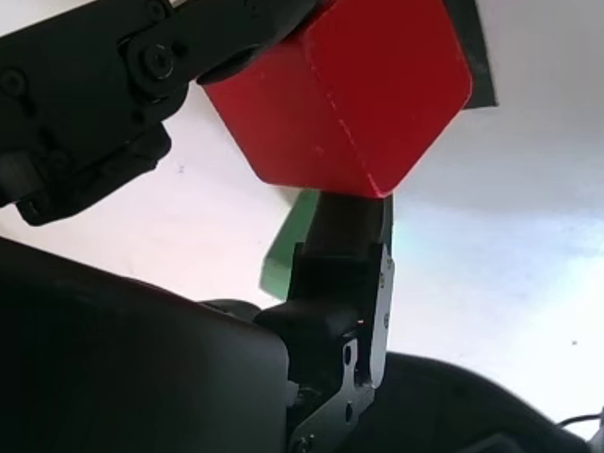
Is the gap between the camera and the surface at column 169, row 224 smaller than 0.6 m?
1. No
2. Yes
2
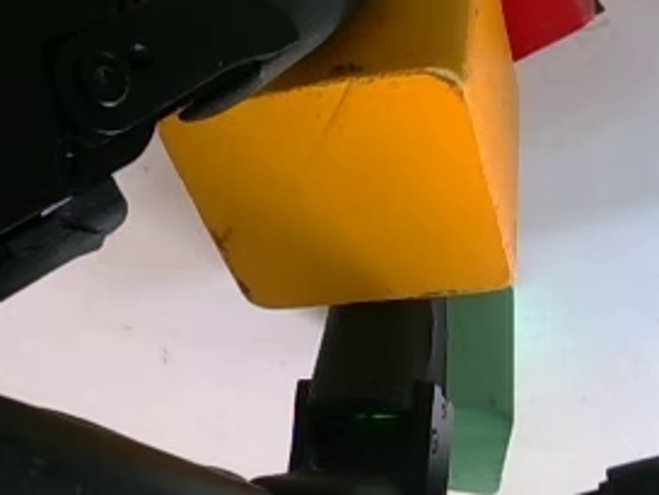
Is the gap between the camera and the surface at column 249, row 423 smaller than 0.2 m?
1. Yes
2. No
2
